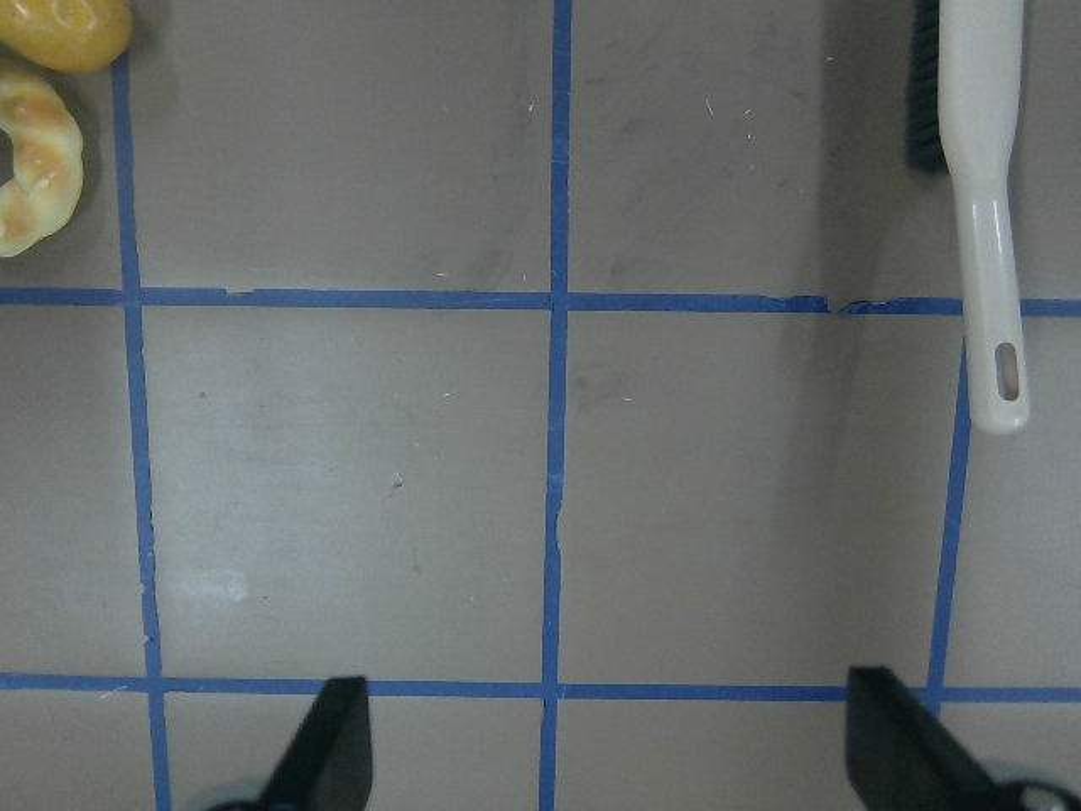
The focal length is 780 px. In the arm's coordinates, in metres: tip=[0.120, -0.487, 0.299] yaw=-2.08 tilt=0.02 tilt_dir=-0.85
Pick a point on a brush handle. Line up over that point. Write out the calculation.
Brush handle: pixel (982, 32)
Going straight down, the gripper lands at: (566, 459)
Offset right in the image ≈ 0.203 m
Offset up in the image ≈ 0.215 m
Image right, in the arm's axes = (cos(yaw), sin(yaw)) = (cos(-2.08), sin(-2.08)) = (-0.487, -0.873)
Image up, in the arm's axes = (-sin(yaw), cos(yaw)) = (0.873, -0.487)
Move = offset right × image right + offset up × image up = 0.203 × (-0.487, -0.873) + 0.215 × (0.873, -0.487) = (0.089, -0.282) m
New position = tip + move = (0.120, -0.487) + (0.089, -0.282) = (0.209, -0.769) m
Distance to move = √(0.089² + (-0.282)²) = 0.296 m
Lined up already (within 0.02 m)? 0.296 ≥ 0.02, so no
